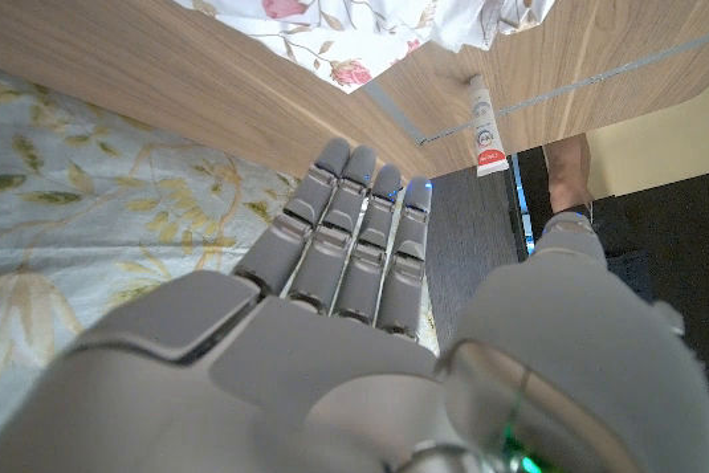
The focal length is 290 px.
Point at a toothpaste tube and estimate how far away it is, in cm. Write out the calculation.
Pixel: (481, 133)
Edges: (482, 78), (492, 172)
Apparent size = sqrt((492 - 482)^2 + (172 - 78)^2) = 95 px
Physical size ≈ 12.0 cm
Distance from the camera = focal length * physical size / apparent size = 290 * 12.0 / 95 = 36.6 cm
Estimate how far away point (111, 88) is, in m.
0.318
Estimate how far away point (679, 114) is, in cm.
146.0
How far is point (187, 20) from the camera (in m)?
0.257
